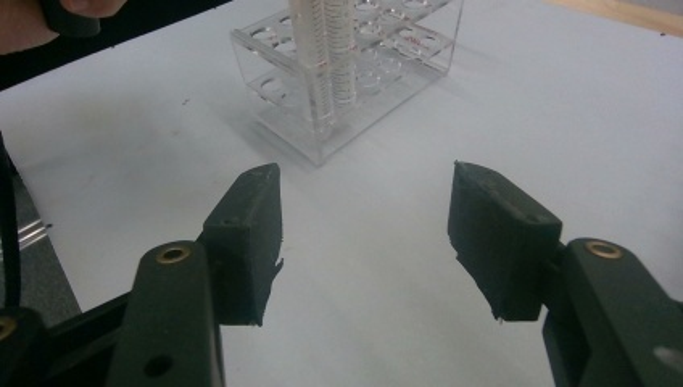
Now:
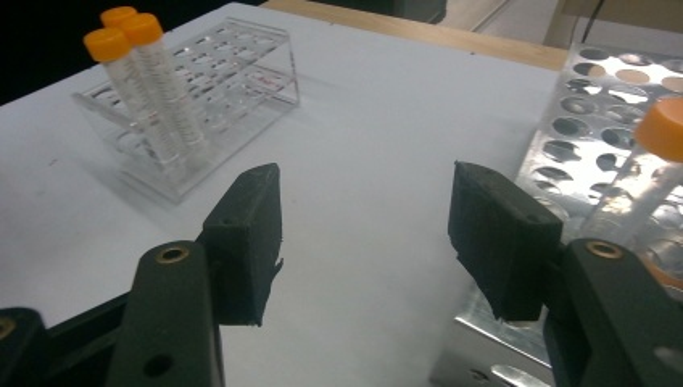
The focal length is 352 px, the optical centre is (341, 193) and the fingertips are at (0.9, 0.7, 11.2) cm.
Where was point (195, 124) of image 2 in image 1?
[353, 81]
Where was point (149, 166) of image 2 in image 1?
[290, 121]
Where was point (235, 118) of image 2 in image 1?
[391, 80]
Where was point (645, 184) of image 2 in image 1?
out of view
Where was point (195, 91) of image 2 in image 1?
[363, 42]
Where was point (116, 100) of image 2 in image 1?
[276, 43]
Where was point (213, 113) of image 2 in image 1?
[363, 71]
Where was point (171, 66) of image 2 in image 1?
[350, 9]
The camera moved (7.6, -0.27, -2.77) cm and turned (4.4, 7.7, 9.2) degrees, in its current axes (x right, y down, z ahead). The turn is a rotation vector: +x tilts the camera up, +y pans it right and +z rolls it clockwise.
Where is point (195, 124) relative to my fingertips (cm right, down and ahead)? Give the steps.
In image 1: (353, 81)
Lens distortion: small
Without the rotation = (353, 81) rotated by (-4.4, -7.7, -9.2) degrees = (290, 113)
Shift in x = 290 - 195 = 95 px
Pixels from centre = 290 - 341 = -51 px
Depth = (focal length * move right - pixels from centre * move ahead) / shift = (352 * 7.6 - (-51) * (-2.77)) / 95 = (2675.2 - 141.27) / 95 = 2533.93 / 95 = 26.7 cm
Right of the camera = (x - centre x) * depth / focal length = (195 - 341) * 26.7 / 352 = -11.1 cm
Down from the camera = (y - centre y) * depth / focal length = (124 - 193) * 26.7 / 352 = -5.2 cm
Offset = (right, down, depth) - fingertips = (-11.1, -5.2, 26.7) - (0.9, 0.7, 11.2) = (-12.0, -5.9, 15.5) cm
Would closing now pinch that exact spot? no
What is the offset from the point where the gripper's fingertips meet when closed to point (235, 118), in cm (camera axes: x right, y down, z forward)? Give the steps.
In image 1: (391, 80)
Lens distortion: small
Without the rotation = (391, 80) rotated by (-4.4, -7.7, -9.2) degrees = (327, 107)
Shift in x = 327 - 235 = 92 px
Pixels from centre = 327 - 341 = -14 px
Depth = (focal length * move right - pixels from centre * move ahead) / shift = (352 * 7.6 - (-14) * (-2.77)) / 92 = (2675.2 - 38.78) / 92 = 2636.42 / 92 = 28.7 cm
Right of the camera = (x - centre x) * depth / focal length = (235 - 341) * 28.7 / 352 = -8.6 cm
Down from the camera = (y - centre y) * depth / focal length = (118 - 193) * 28.7 / 352 = -6.1 cm
Offset = (right, down, depth) - fingertips = (-8.6, -6.1, 28.7) - (0.9, 0.7, 11.2) = (-9.5, -6.8, 17.5) cm
Would closing now pinch that exact spot? no
